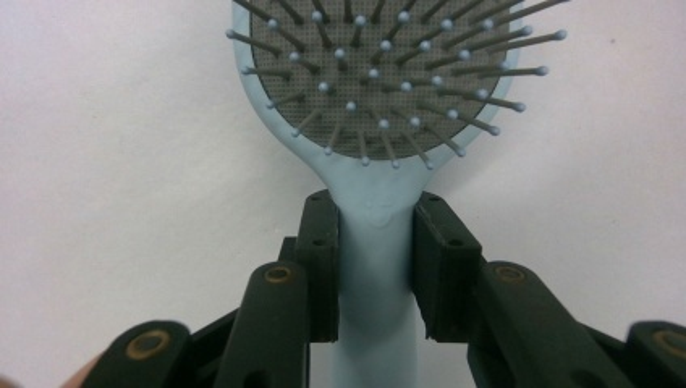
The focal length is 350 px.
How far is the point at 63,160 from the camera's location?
14.0cm

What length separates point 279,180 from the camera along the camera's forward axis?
0.447 feet

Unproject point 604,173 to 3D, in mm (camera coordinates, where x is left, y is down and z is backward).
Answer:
(-99, -8, -132)

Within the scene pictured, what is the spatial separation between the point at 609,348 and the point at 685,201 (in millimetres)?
111

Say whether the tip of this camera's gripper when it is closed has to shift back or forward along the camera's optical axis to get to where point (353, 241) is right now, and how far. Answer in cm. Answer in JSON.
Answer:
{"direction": "back", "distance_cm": 2.5}

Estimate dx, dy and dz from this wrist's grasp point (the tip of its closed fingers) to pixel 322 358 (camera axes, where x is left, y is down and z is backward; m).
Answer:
(0.017, 0.051, -0.012)

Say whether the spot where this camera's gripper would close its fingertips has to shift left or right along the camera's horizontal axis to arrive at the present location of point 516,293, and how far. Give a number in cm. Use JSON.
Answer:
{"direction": "right", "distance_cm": 2.2}

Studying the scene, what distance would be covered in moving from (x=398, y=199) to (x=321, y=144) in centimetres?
2.3

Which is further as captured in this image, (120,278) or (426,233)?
(120,278)

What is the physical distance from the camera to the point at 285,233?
136 mm

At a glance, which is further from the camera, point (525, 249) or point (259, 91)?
point (525, 249)

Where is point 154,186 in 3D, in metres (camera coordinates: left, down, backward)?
(0.075, -0.003, -0.138)

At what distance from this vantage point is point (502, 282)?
0.220 ft

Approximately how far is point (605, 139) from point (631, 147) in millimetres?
10

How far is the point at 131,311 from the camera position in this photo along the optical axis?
138mm

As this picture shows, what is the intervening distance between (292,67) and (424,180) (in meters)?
0.042

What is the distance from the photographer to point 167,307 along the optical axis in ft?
0.451

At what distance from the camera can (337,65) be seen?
8.0 cm

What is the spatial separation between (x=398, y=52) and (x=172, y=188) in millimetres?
103

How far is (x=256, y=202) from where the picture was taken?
0.448 ft

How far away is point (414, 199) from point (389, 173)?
0.40 inches

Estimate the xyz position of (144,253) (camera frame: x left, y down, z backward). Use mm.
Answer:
(78, 23, -138)

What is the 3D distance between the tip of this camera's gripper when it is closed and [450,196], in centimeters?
3.8

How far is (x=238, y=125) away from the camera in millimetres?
137
